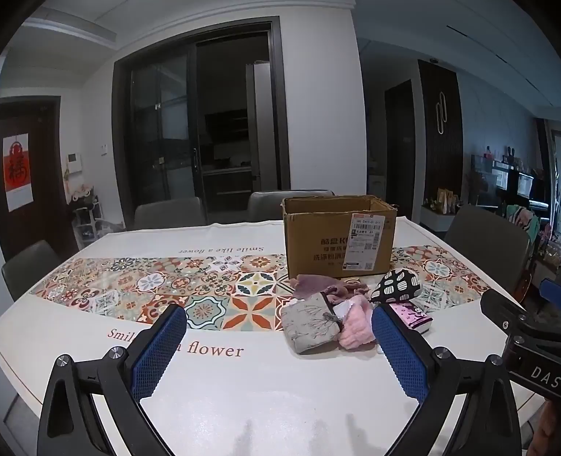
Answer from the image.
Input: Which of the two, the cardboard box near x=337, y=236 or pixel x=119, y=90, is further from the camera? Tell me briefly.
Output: The more distant is pixel x=119, y=90.
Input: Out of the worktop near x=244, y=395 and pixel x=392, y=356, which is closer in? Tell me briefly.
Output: Pixel x=392, y=356, it seems.
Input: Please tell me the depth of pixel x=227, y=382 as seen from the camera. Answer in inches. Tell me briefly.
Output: The camera is 9.3 inches from pixel x=227, y=382.
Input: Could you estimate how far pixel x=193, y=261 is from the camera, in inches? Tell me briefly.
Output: The depth is 22.9 inches.
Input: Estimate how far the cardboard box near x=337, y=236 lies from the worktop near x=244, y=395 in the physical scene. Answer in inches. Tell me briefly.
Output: 12.7 inches or so.
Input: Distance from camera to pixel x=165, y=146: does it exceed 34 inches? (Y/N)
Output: Y.
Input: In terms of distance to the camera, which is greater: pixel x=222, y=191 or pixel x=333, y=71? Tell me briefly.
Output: pixel x=222, y=191
